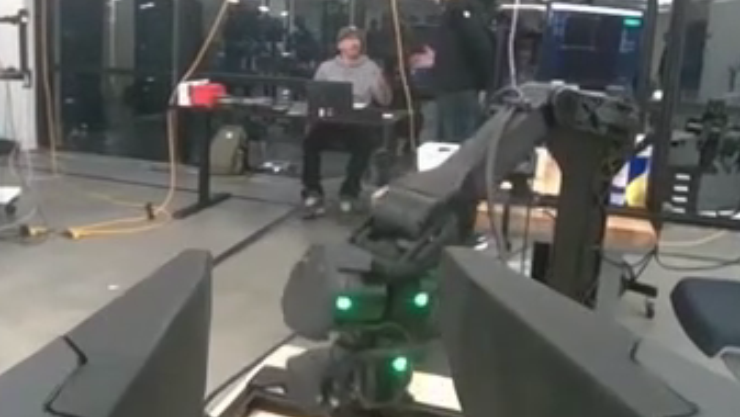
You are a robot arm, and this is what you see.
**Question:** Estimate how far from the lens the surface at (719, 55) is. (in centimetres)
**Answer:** 488.6

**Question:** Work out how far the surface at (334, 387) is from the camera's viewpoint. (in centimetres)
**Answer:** 60.2

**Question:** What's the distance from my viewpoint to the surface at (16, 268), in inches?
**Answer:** 141.4

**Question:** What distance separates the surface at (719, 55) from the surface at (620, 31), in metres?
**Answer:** 1.832

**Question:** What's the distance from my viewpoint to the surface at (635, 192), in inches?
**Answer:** 85.9

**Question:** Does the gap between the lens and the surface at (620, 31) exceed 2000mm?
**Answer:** Yes.

